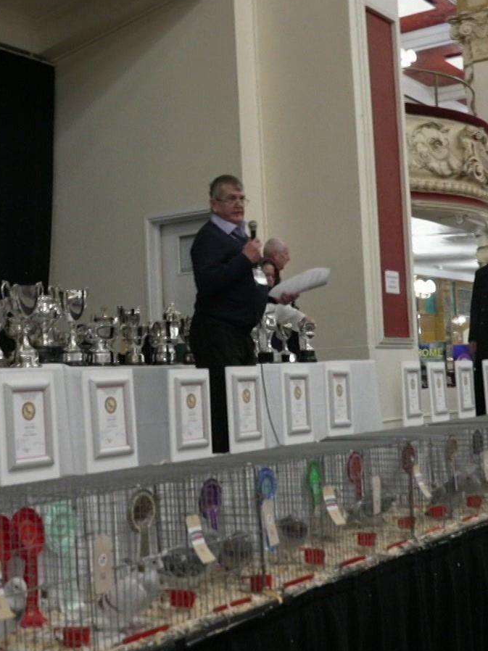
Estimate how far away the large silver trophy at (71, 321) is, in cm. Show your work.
Opposite edges: (71, 289), (71, 364)
Actual span: about 25.3 cm
Apparent span = 364 - 289 = 75 px
Focal length: about 990 px
Depth = focal length * actual span / apparent span = 990 * 25.3 / 75 = 334.0 cm
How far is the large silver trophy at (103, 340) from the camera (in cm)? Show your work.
Opposite edges: (104, 315), (104, 365)
Actual span: about 19.1 cm
Apparent span = 365 - 315 = 50 px
Depth = focal length * actual span / apparent span = 990 * 19.1 / 50 = 378.2 cm
